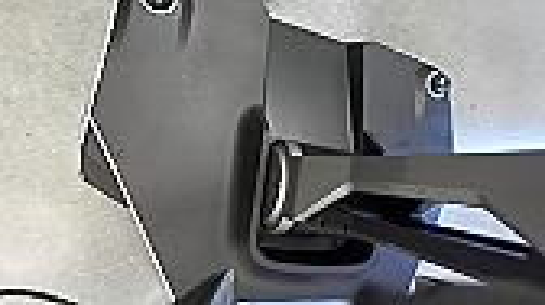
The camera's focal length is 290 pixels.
The distance from the camera to the spot at pixel column 413, row 280 comes out to 52.1 centimetres.
The distance from the camera to the spot at pixel column 128, row 277 is 65.9 centimetres.
As far as I can tell, the spot at pixel column 163, row 47 is 41.4 centimetres from the camera.
Along the camera's viewing axis, the spot at pixel column 17, row 108 is 60.6 centimetres out.
In camera coordinates, the spot at pixel column 128, row 193 has a depth of 36.5 centimetres.
The spot at pixel column 147, row 173 appears at a camera distance of 37.7 centimetres.
The distance from the camera to the spot at pixel column 368, row 63 is 56.6 centimetres.
